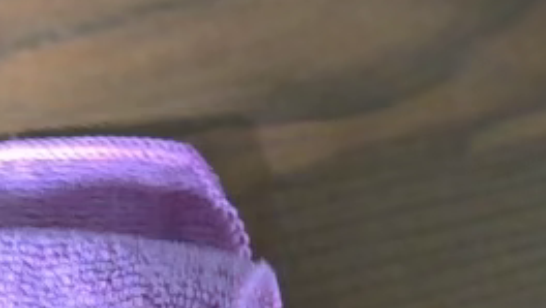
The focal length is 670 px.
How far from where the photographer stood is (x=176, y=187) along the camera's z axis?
0.15 m

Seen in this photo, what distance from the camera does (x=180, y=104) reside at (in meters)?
0.15

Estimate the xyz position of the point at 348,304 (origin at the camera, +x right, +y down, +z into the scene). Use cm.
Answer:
(1.6, 3.3, 14.4)

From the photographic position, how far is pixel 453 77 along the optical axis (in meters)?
0.15

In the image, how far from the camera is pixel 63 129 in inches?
5.99

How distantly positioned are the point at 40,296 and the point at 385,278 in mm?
72

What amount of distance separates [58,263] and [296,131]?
5.9 cm

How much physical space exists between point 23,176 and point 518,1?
0.386 ft

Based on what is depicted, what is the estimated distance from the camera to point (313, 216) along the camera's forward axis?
0.15 metres

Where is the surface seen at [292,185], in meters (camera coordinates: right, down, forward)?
(0.004, 0.007, 0.150)

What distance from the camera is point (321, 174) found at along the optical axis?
5.92 inches

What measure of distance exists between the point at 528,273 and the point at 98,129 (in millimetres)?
99

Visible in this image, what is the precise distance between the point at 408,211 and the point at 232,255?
4.1 cm

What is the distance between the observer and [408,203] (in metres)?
0.15

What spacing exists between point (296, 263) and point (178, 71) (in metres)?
0.05

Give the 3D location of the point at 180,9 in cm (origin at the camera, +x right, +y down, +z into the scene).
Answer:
(-2.2, -3.3, 15.8)

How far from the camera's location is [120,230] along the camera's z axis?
144 millimetres

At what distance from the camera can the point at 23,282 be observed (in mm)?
126
